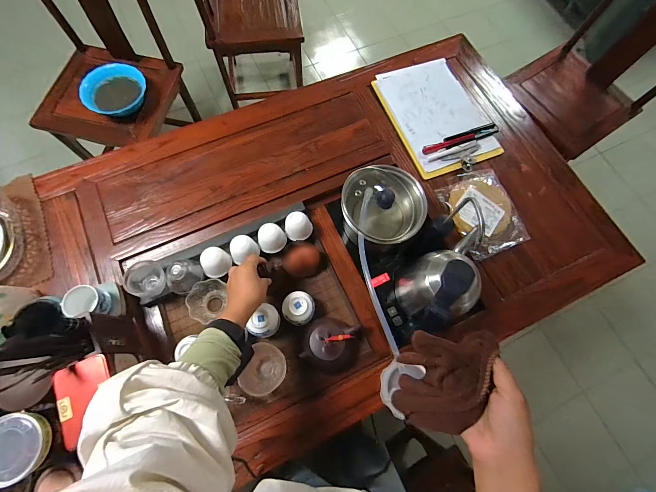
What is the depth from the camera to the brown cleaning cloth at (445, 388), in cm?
39.6
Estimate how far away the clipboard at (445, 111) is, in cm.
82.0
